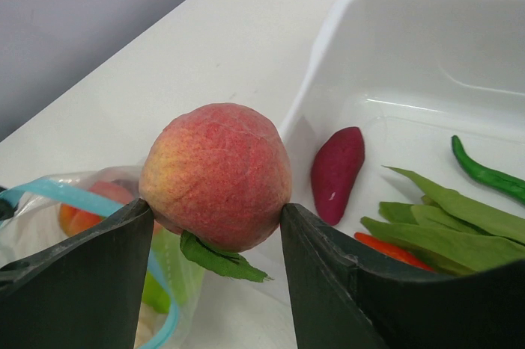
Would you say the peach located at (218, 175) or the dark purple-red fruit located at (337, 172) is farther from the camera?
the dark purple-red fruit
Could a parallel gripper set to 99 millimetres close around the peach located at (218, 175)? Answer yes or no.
yes
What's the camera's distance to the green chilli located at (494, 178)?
324 millimetres
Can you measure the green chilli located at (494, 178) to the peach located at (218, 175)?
342 millimetres
